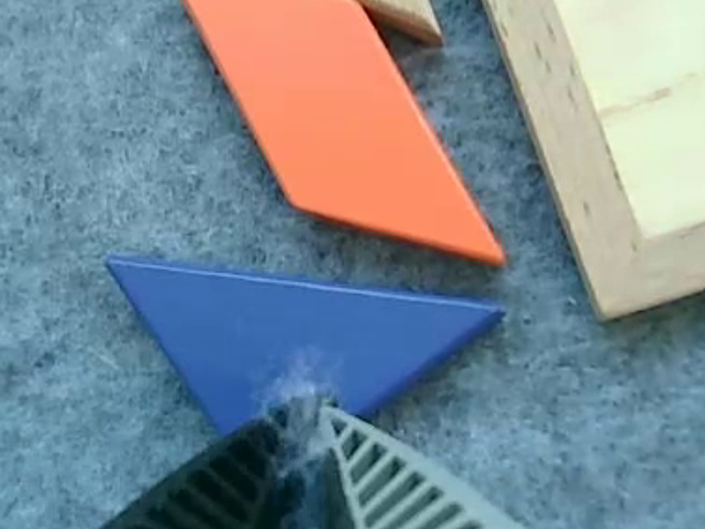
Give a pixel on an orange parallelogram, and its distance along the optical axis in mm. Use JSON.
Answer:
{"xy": [335, 114], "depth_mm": 136}

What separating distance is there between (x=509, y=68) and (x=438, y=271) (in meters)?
0.034

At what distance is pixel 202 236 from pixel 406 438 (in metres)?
0.050

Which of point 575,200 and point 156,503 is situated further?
point 575,200

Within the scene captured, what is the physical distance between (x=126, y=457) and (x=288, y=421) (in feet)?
0.129

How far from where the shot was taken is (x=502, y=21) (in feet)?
0.440

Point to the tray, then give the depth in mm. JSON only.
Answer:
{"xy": [550, 92], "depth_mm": 131}

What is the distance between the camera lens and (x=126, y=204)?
15.1 centimetres

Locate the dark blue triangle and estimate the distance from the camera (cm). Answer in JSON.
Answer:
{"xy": [298, 329], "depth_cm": 13.2}

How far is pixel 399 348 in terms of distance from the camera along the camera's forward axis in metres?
0.130

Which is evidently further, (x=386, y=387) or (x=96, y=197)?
(x=96, y=197)

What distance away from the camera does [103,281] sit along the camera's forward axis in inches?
5.90

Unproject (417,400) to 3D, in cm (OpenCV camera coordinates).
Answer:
(1.1, 2.2, 13.7)

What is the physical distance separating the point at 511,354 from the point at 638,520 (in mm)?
31

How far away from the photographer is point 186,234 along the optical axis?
148mm

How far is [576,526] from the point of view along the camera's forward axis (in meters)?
0.129

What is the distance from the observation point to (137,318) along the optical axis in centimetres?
14.8

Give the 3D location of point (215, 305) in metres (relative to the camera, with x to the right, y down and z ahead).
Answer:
(-0.022, 0.007, 0.135)

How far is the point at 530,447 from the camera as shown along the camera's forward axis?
13.2 centimetres
